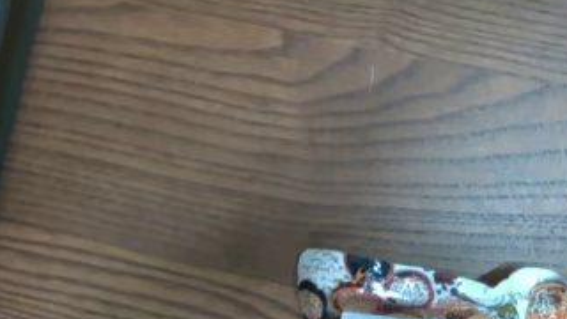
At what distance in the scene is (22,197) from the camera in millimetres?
310

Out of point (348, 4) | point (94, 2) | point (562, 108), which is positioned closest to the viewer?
point (562, 108)

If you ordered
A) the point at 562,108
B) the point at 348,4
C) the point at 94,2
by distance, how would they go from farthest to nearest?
the point at 94,2 > the point at 348,4 > the point at 562,108

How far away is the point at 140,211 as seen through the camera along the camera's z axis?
297mm

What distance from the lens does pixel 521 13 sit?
273 mm

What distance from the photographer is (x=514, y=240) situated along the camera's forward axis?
261 millimetres

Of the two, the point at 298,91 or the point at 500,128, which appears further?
the point at 298,91

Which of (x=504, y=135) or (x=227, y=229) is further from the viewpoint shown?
(x=227, y=229)

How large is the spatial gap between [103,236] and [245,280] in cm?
7.5

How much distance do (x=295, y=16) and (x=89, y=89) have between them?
110 millimetres

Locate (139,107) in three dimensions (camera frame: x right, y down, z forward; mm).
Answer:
(-71, -26, 304)

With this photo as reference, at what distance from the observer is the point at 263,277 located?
0.282m

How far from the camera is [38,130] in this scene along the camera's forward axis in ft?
1.025

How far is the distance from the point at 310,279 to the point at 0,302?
0.160 meters

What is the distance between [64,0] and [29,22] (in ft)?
0.069

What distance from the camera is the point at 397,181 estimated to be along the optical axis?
275 mm

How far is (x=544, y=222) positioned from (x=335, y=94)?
11.9 cm

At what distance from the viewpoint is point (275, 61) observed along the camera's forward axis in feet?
0.963

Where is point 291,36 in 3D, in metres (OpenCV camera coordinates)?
(0.005, -0.061, 0.293)

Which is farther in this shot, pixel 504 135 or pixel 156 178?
pixel 156 178

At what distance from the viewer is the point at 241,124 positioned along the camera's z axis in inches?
11.53

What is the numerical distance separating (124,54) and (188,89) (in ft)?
0.126

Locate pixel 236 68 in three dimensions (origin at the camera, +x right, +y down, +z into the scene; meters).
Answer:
(-0.022, -0.045, 0.297)
